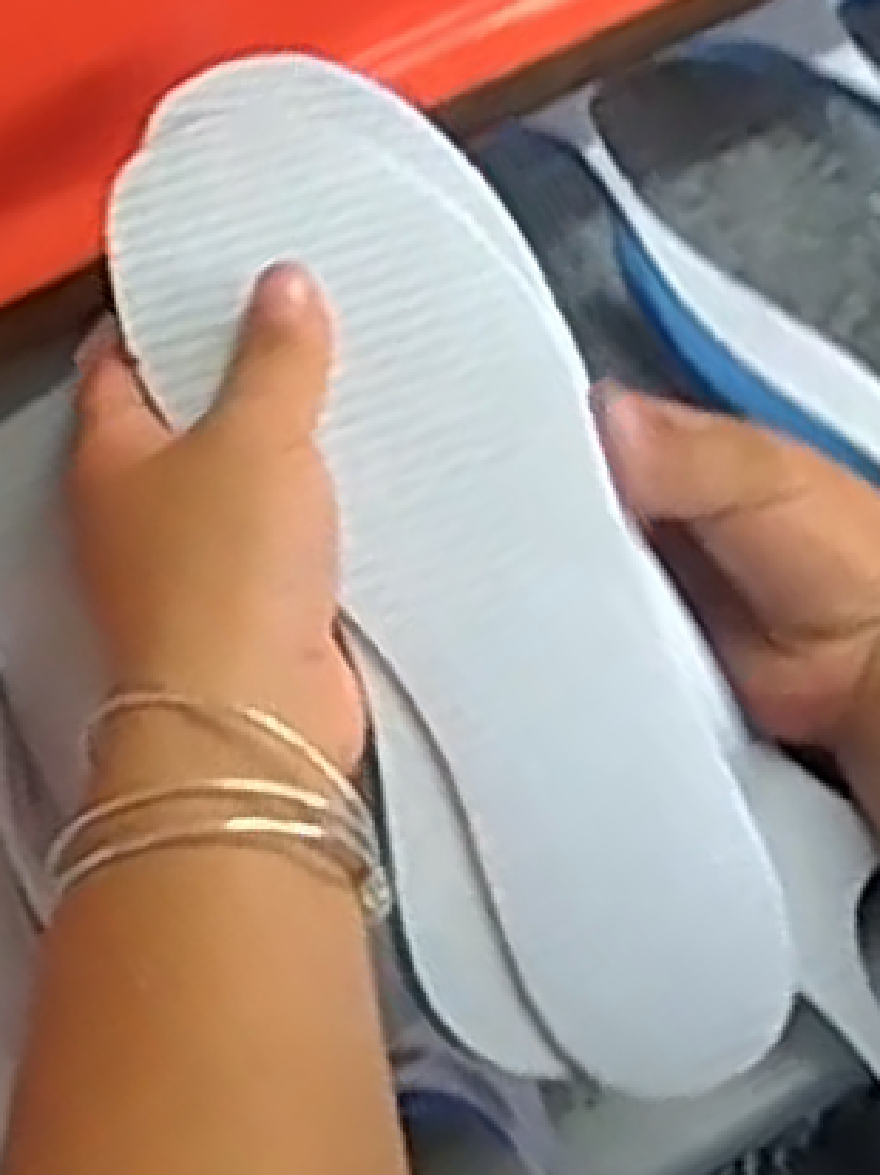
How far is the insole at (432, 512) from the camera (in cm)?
48.7
